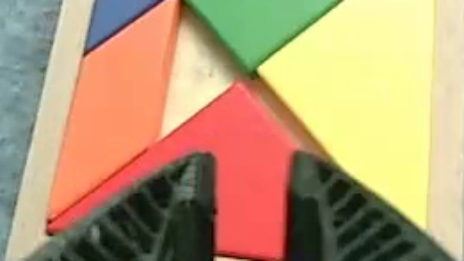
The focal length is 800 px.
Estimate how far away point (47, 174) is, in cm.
22.2
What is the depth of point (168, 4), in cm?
23.8
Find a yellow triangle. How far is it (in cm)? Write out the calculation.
Pixel: (356, 75)
Edge pixels: (261, 75), (430, 81)
Apparent size = √((430 - 261)² + (81 - 75)²) = 169 px
True size ≈ 4.7 cm
Distance = focal length × true size / apparent size = 800 × 4.7 / 169 = 22.2 cm
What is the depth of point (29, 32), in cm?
25.0
